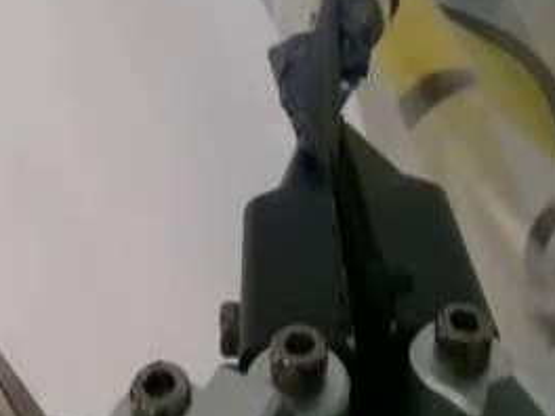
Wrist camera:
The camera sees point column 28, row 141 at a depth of 27.1 inches.
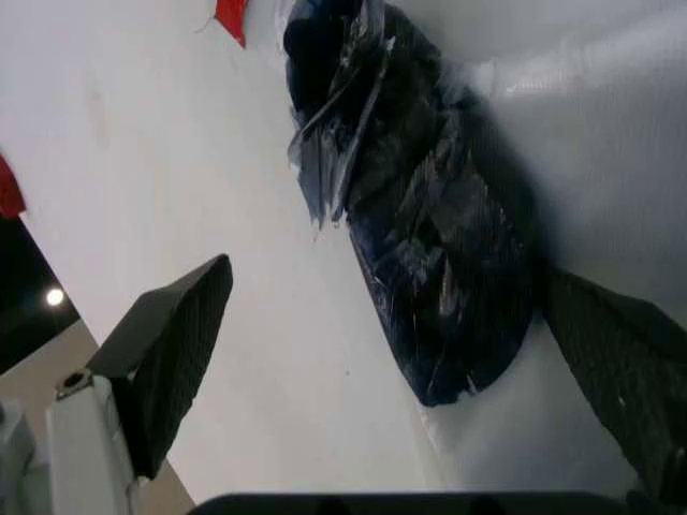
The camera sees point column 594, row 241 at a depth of 4.0 inches.
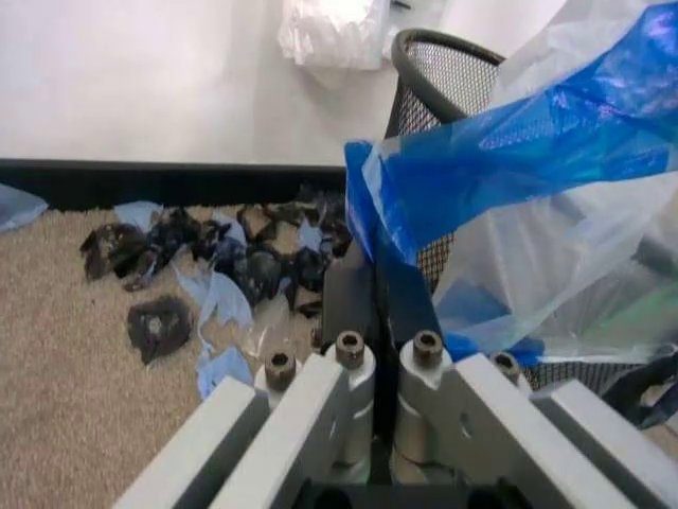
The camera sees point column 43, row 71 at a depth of 12.9 inches.
